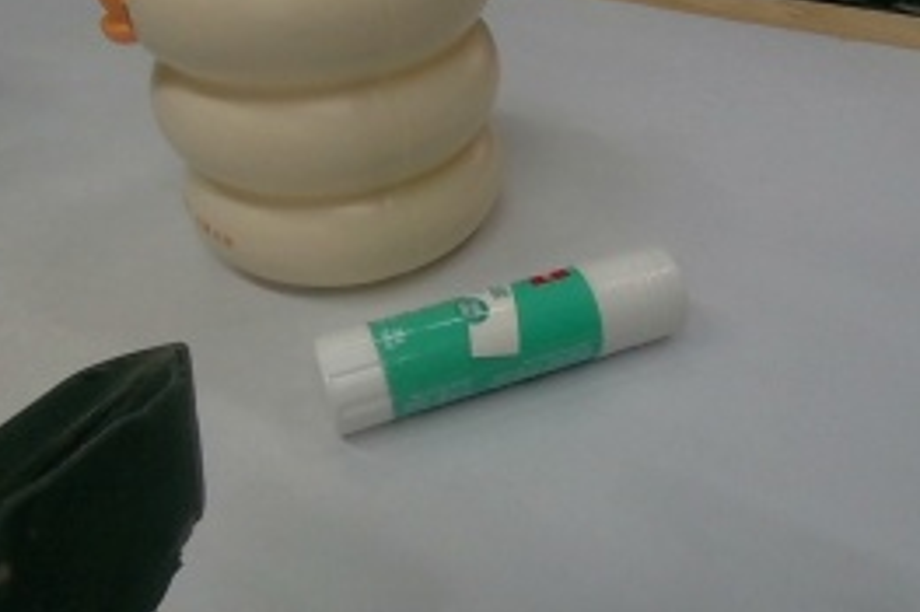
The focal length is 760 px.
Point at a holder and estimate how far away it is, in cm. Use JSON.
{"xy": [323, 85], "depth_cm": 18.7}
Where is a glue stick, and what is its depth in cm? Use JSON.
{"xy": [501, 337], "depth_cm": 18.8}
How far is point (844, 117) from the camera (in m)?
0.302
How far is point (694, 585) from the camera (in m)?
0.161
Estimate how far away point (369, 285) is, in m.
0.236
